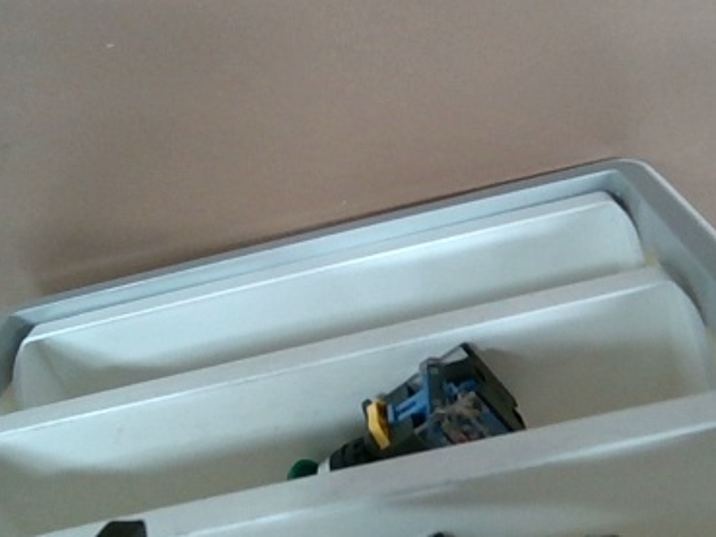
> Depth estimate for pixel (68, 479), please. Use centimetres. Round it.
Around 27 centimetres.
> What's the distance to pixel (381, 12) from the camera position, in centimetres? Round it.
28 centimetres, roughly.
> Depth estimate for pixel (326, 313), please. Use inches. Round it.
Around 12 inches.
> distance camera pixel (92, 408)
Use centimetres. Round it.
The camera is 26 centimetres from pixel (92, 408).
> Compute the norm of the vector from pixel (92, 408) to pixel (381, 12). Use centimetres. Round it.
That's roughly 17 centimetres.
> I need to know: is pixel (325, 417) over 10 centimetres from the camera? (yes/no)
Yes.
